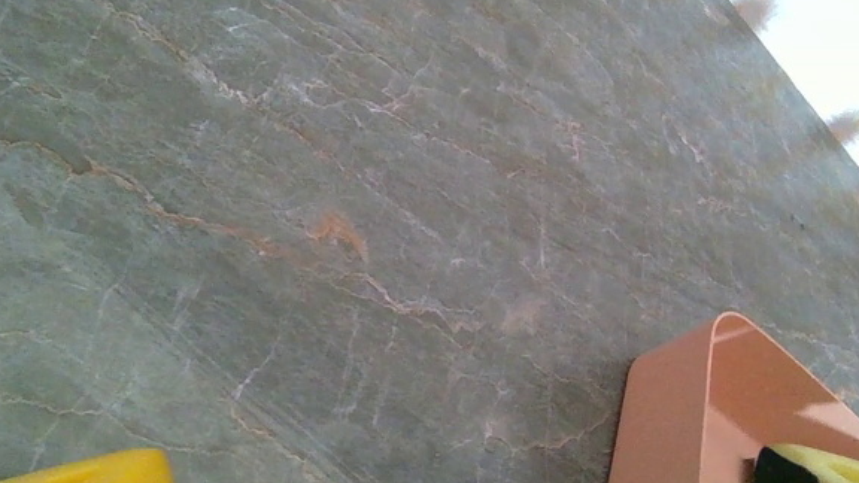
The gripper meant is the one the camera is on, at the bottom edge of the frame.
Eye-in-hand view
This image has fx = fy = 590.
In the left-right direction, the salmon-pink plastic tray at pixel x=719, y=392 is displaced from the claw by 0.113 m right.
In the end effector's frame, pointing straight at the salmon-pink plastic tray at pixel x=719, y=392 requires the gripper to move down.
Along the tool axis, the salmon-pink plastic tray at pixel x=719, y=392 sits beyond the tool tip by 0.137 m.
